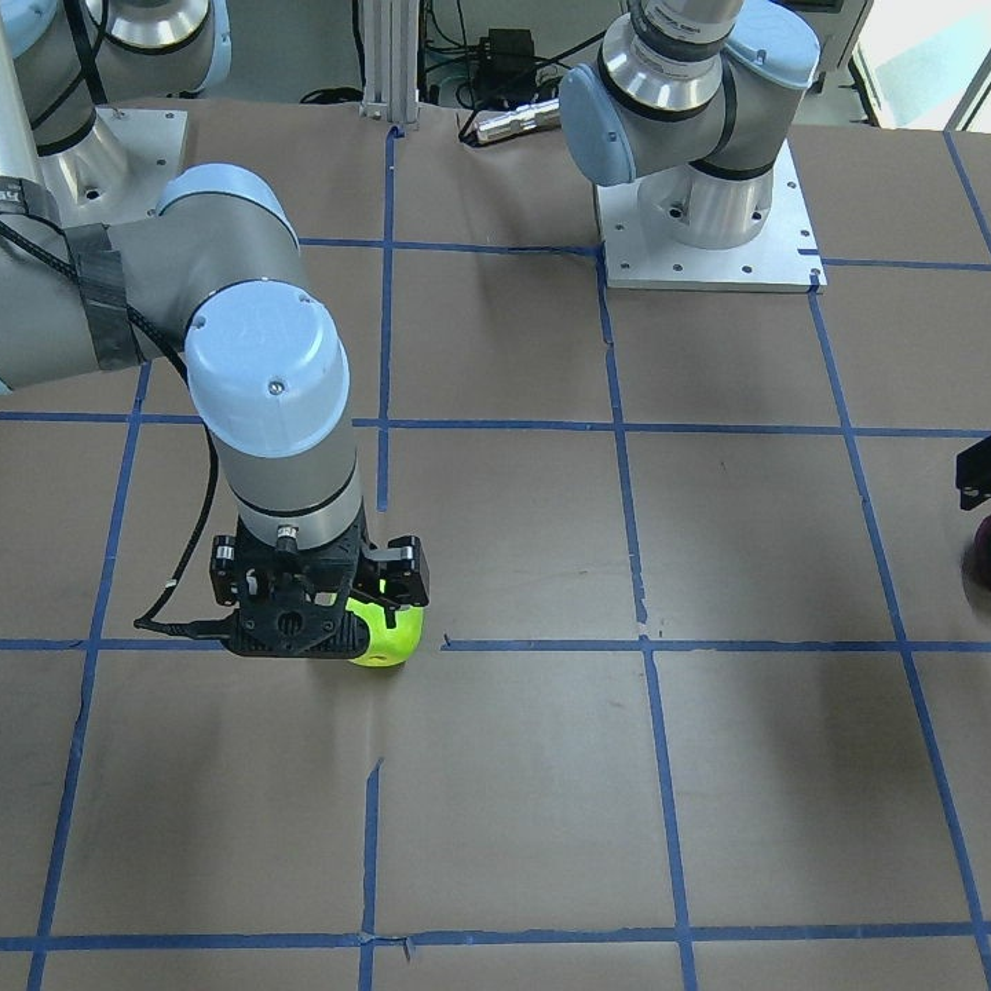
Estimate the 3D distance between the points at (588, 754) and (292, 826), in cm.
25.2
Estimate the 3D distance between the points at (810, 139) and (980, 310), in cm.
31.3
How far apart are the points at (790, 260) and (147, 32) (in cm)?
72.0
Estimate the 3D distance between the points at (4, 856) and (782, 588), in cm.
70.5
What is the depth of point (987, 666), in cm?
86.8
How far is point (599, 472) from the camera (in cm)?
95.1
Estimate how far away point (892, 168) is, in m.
1.198
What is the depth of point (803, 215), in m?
1.141
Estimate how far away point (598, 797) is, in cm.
79.6
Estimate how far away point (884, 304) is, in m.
1.088
